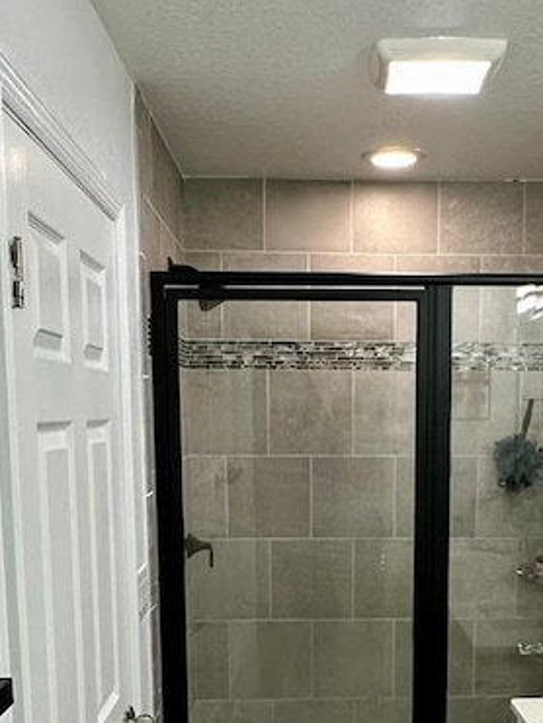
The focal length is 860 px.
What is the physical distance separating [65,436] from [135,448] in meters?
0.56

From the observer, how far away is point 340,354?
8.91 feet

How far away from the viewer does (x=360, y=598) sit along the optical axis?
9.03 ft

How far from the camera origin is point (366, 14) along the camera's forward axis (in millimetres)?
1880

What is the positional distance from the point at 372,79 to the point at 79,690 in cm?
154

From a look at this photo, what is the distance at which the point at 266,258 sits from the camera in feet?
10.2

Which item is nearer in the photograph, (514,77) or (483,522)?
(514,77)

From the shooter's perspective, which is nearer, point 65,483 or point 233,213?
point 65,483

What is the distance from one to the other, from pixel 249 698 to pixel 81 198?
177 centimetres

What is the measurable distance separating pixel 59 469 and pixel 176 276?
0.99 meters

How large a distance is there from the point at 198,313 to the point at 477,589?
119cm

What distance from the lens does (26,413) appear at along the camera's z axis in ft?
4.32

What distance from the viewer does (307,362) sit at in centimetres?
274

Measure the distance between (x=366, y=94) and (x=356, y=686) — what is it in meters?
1.79

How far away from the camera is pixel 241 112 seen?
8.16 feet

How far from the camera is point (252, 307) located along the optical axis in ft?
8.88

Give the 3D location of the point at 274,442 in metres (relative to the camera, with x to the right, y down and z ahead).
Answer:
(0.01, 0.27, 2.77)

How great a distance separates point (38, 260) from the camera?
146 centimetres

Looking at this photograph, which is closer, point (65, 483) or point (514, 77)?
point (65, 483)

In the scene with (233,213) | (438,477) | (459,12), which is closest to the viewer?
(459,12)

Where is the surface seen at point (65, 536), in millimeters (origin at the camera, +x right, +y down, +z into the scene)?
(-361, 313, 1530)

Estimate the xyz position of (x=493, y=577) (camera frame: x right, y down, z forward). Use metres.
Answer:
(0.70, 0.68, 2.59)

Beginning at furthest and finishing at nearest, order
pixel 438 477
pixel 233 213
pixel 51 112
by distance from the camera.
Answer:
pixel 233 213 > pixel 438 477 > pixel 51 112
